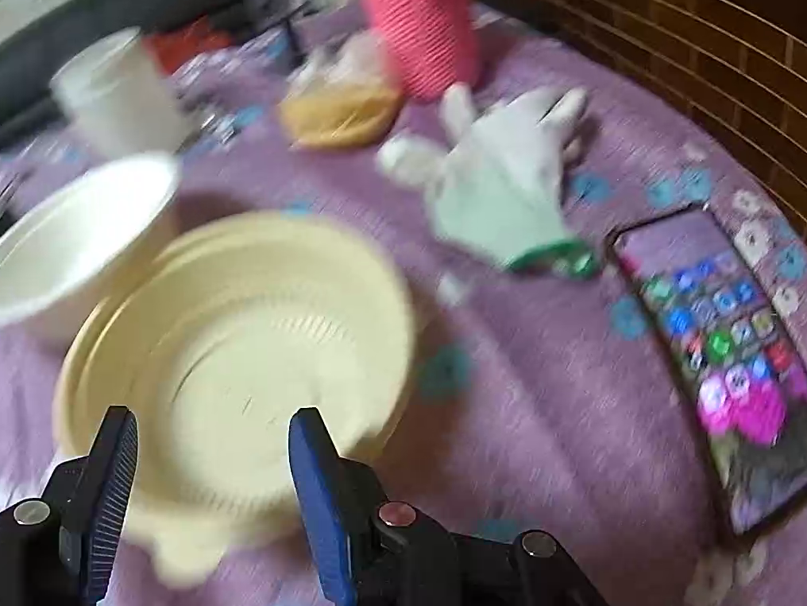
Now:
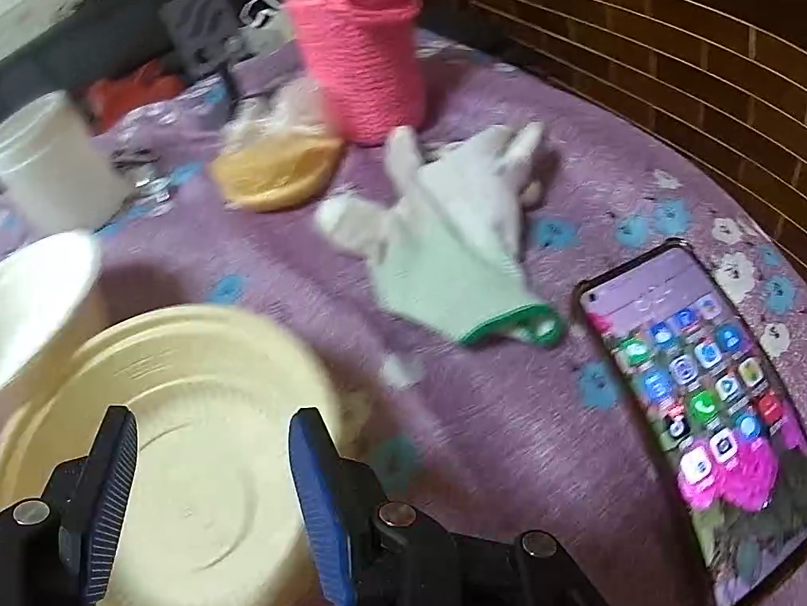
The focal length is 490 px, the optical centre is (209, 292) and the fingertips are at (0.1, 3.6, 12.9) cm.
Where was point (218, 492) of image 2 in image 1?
[282, 391]
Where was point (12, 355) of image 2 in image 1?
[86, 261]
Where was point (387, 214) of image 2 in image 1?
[443, 157]
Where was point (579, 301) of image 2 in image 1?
[612, 246]
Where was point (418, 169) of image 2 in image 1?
[472, 122]
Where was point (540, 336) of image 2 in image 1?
[577, 271]
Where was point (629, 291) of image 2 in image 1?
[656, 240]
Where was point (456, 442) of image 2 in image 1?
[501, 354]
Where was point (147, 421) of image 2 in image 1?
[216, 327]
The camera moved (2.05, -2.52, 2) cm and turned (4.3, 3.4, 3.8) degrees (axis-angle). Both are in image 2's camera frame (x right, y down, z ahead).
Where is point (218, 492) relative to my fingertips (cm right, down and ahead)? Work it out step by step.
Match in image 1: (282, 391)
Lens distortion: too large to triangulate
Depth by eye ≈ 19.2 cm
Right of the camera ≈ 0.4 cm
Down from the camera ≈ 8.3 cm
Offset = (right, down, depth) - fingertips = (0.4, 8.3, 19.2) - (0.1, 3.6, 12.9) = (0.3, 4.7, 6.3) cm
Between the fingers? no
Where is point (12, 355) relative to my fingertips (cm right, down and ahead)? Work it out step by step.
Match in image 1: (86, 261)
Lens distortion: too large to triangulate
Depth by eye ≈ 30.8 cm
Right of the camera ≈ -13.2 cm
Down from the camera ≈ 4.2 cm
Offset = (right, down, depth) - fingertips = (-13.2, 4.2, 30.8) - (0.1, 3.6, 12.9) = (-13.3, 0.6, 17.9) cm
Between the fingers? no
